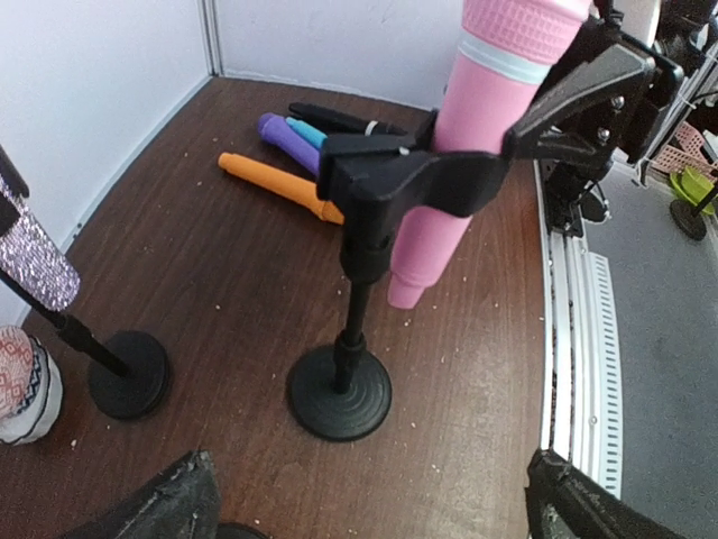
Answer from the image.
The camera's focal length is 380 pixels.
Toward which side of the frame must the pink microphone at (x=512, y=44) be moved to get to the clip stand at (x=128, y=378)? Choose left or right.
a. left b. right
a
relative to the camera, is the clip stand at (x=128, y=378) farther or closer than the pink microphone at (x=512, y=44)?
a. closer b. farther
b
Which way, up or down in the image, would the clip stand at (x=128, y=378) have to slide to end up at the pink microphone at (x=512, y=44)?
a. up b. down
a
